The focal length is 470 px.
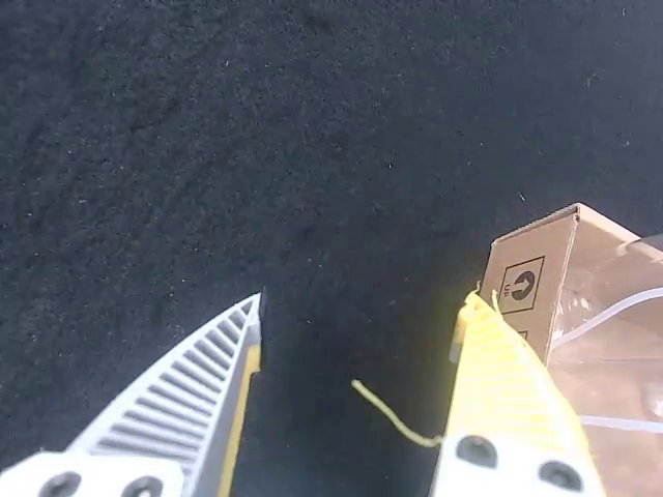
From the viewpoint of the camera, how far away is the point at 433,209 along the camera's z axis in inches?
8.50

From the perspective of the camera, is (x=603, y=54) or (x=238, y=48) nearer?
(x=238, y=48)

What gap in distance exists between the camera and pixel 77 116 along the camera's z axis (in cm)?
18.0

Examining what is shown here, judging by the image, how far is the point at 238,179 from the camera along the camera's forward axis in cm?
19.2

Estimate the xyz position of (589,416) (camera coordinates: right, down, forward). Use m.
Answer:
(0.118, 0.076, 0.207)

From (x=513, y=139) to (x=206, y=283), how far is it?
170 mm

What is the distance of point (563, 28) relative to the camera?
10.98 inches

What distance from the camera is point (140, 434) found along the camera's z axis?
0.278 ft

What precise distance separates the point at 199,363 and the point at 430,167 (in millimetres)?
155

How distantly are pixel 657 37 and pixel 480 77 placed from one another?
0.517ft

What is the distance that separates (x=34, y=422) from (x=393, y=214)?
0.153m

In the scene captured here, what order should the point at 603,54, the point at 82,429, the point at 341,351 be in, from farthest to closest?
the point at 603,54
the point at 341,351
the point at 82,429

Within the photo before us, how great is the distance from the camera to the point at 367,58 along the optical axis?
0.229 m

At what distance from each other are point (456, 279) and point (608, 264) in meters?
0.059

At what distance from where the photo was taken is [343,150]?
0.211 metres

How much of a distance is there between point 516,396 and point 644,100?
0.270 meters

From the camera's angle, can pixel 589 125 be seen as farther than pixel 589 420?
Yes

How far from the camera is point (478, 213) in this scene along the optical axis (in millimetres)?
223

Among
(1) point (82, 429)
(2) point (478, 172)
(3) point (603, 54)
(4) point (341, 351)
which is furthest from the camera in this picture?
(3) point (603, 54)

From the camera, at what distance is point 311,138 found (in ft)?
0.681

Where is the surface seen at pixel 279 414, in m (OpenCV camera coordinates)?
(-0.015, 0.063, 0.172)

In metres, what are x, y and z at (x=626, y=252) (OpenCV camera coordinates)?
(0.116, 0.004, 0.178)

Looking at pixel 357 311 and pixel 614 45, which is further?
pixel 614 45
